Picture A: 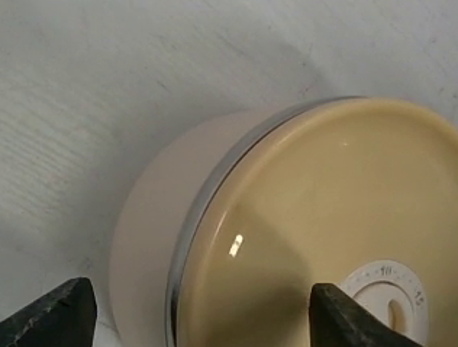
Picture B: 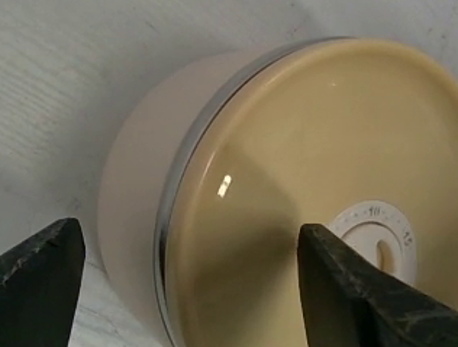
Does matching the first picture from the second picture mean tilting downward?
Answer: no
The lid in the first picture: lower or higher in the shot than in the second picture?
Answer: lower
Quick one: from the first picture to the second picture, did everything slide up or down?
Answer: up
